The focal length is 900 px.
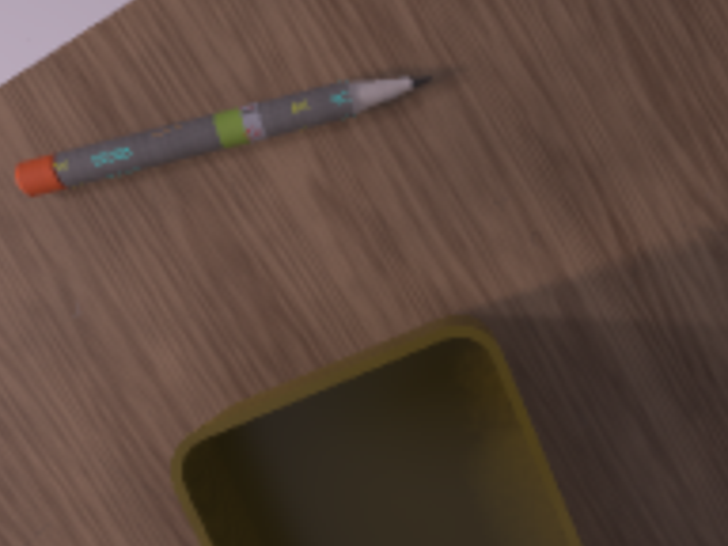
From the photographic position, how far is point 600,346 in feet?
0.84

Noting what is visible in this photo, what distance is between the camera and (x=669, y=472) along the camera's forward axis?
254 mm

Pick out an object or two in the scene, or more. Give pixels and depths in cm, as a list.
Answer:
- tray (396,528): 25.9 cm
- pen (206,134): 25.6 cm

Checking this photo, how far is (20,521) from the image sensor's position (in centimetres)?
27.4

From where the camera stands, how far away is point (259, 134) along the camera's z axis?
25.6 centimetres

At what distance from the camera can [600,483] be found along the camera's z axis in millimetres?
256
